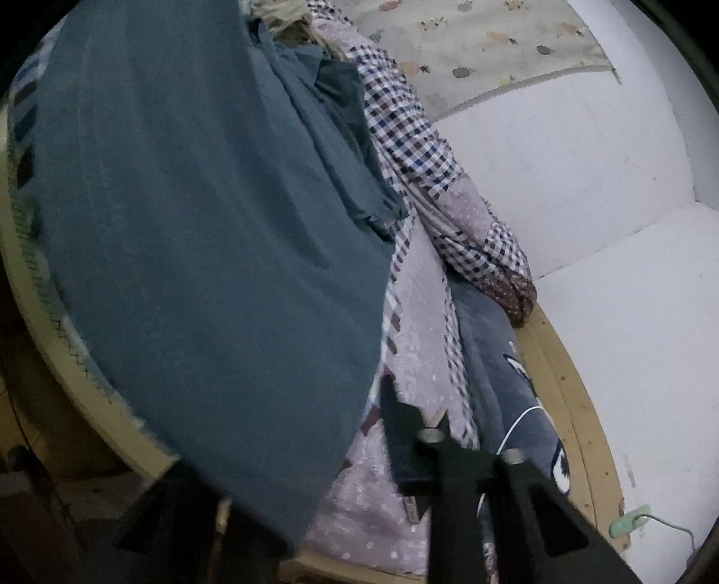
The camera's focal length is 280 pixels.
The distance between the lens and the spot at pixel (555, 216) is 119.0 centimeters.
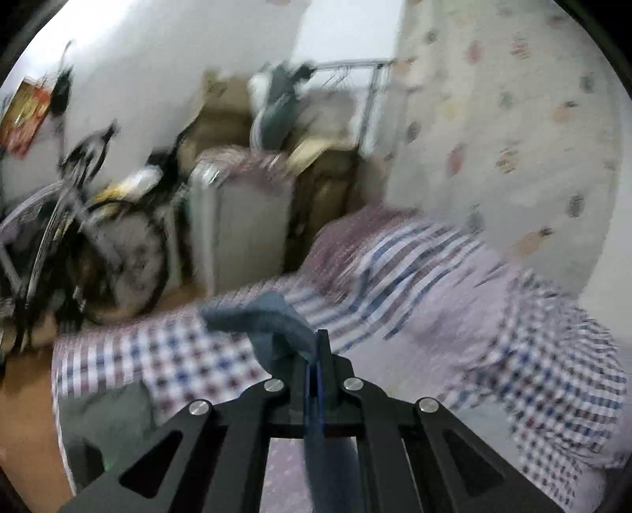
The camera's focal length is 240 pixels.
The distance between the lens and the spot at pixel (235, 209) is 89.4 centimeters.
